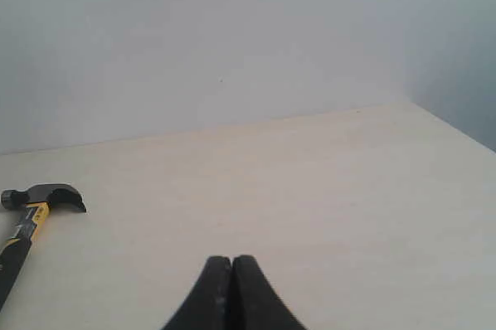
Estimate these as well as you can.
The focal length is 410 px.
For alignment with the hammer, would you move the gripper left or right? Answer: Left
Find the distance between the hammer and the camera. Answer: 49.9 centimeters
